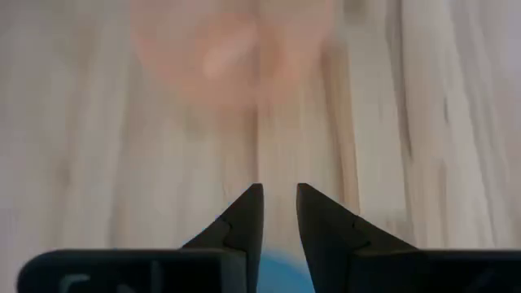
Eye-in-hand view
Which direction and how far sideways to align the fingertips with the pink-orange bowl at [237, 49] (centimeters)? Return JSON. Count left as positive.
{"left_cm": 3.6}
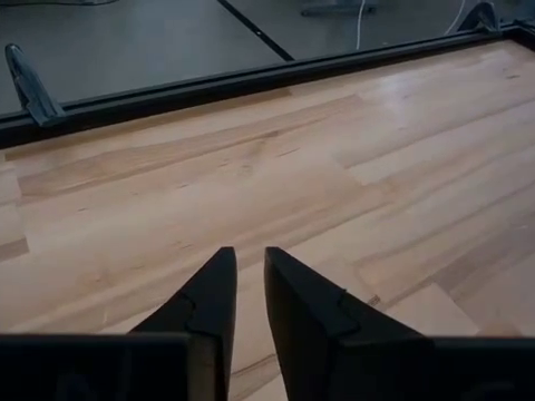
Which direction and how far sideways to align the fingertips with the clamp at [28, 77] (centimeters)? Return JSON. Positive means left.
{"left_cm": 17.4}
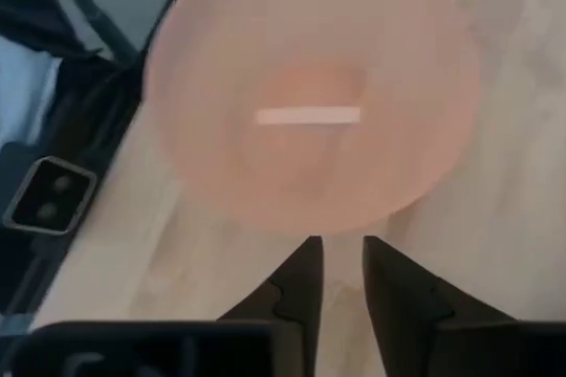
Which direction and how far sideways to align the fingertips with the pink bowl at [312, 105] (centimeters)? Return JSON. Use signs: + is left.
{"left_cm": 1.3}
